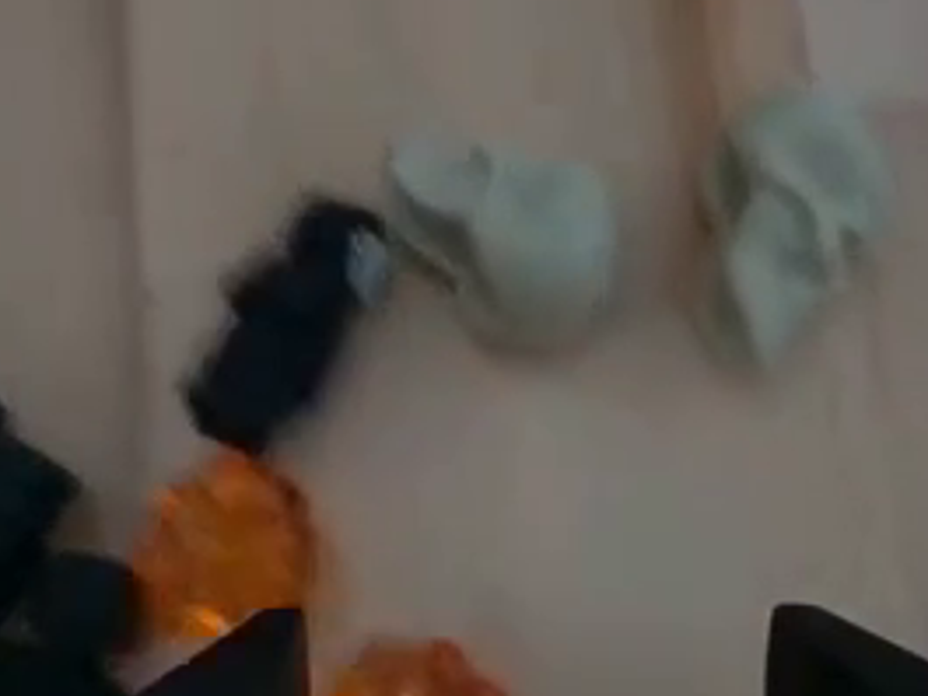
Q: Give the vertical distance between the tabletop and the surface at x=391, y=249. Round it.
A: 0 centimeters
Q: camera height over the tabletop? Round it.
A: 14 centimeters
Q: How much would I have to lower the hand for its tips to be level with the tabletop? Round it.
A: 3 centimeters
